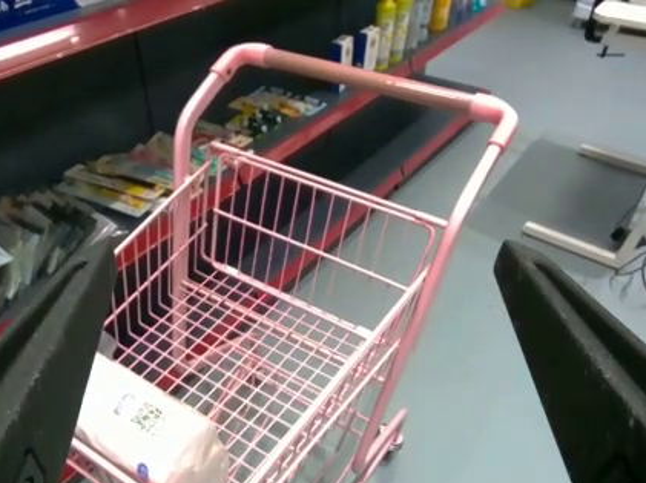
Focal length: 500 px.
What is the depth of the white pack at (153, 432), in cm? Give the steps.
True size ≈ 7.4 cm
Opposite edges: (127, 472), (175, 399)
Size in the image = √((175 − 127)² + (472 − 399)²) = 87 px
Depth = focal length × true size ÷ size in the image = 500 × 7.4 ÷ 87 = 42.5 cm
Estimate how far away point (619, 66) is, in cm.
280.0
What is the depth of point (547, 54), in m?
2.92
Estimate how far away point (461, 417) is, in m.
1.30
